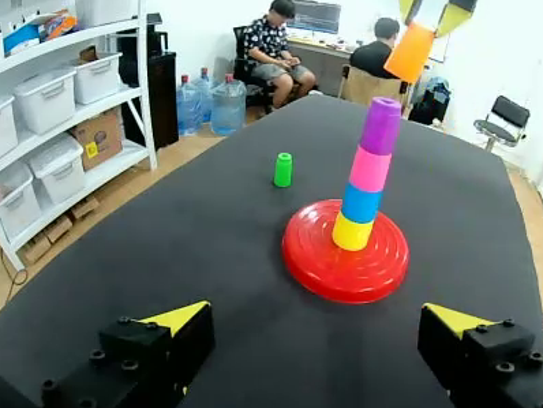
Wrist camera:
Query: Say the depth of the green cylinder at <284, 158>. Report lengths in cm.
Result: 46.4 centimeters.
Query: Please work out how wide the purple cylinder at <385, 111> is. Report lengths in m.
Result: 0.033 meters.
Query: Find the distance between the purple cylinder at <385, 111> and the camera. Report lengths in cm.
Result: 26.7 centimeters.
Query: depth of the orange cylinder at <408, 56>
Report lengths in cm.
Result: 21.3 centimeters.
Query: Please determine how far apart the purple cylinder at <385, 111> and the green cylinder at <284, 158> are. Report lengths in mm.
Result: 231 millimeters.
